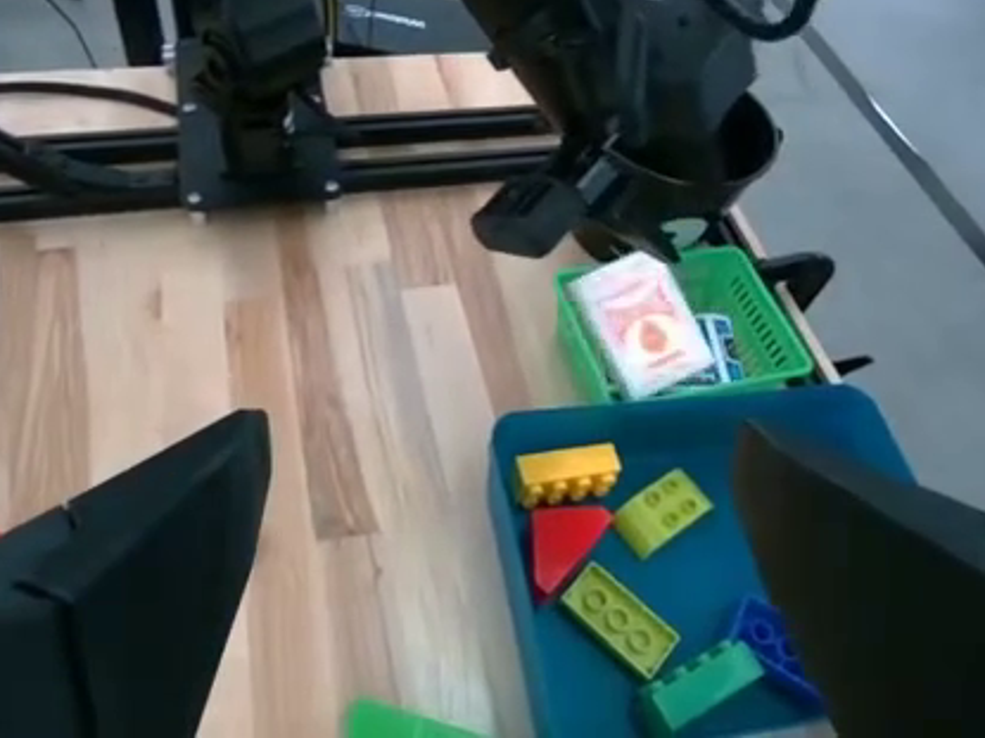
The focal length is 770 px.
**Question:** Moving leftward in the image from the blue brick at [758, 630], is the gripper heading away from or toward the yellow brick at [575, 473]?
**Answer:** toward

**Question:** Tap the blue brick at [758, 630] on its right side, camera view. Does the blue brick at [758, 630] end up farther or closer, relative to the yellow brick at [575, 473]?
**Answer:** closer

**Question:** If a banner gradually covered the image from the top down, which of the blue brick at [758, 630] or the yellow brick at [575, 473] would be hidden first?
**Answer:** the yellow brick

